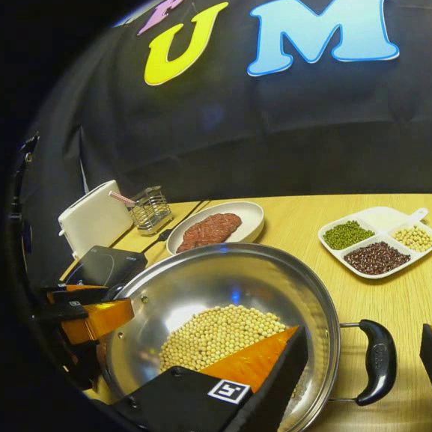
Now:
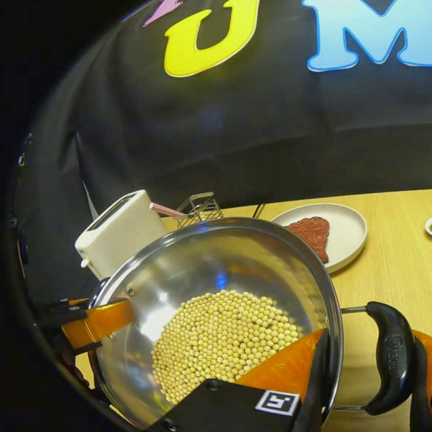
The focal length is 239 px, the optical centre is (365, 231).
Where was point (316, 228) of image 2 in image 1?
[223, 223]
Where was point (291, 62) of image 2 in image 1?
[237, 68]
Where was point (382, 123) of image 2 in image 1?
[315, 122]
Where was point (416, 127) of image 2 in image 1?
[351, 126]
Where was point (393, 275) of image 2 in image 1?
hidden
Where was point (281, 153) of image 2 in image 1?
[226, 154]
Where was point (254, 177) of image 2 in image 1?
[206, 175]
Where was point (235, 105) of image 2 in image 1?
[192, 109]
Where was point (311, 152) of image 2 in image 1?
[250, 153]
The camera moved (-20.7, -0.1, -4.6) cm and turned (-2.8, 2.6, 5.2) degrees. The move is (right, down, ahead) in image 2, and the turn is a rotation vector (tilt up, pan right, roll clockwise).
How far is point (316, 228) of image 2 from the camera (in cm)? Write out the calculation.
In image 1: (223, 223)
Lens distortion: too large to triangulate
Depth ≈ 44.9 cm
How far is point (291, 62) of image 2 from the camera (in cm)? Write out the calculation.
In image 1: (237, 68)
Lens distortion: too large to triangulate
Depth ≈ 40.5 cm
